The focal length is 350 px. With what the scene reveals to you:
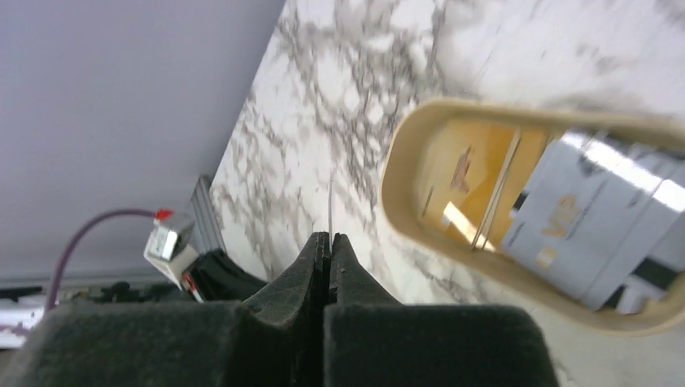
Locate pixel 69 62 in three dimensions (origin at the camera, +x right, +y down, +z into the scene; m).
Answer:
(-0.395, -0.190, 0.508)

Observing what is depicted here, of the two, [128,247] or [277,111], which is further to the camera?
[128,247]

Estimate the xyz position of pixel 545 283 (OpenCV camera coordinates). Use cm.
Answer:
(12.1, 5.3, 20.7)

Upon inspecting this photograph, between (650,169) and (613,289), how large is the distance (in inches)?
2.53

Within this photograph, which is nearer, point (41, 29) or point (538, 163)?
point (538, 163)

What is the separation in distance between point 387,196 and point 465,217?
6.0cm

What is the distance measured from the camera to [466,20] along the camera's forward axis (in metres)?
0.282

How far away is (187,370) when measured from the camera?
3.0 centimetres

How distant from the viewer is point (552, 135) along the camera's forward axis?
21.4 centimetres

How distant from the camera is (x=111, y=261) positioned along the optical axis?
30.79 inches

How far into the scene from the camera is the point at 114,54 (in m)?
0.526

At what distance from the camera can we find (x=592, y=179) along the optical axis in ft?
0.634

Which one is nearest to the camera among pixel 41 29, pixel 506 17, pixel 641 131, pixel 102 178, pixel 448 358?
pixel 448 358

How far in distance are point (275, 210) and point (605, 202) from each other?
1.253 ft

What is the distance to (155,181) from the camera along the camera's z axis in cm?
70.1

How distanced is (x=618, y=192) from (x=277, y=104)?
0.429 metres

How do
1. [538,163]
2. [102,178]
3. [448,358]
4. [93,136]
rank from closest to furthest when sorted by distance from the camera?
[448,358] < [538,163] < [93,136] < [102,178]

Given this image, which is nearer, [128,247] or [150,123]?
[150,123]

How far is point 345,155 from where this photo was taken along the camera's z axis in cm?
38.3

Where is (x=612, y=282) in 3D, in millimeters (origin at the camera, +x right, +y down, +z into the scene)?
(142, 47, 182)

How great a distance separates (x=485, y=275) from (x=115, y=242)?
79.3 centimetres

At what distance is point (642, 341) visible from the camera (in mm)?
182

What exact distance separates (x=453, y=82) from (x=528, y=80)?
6.1 cm
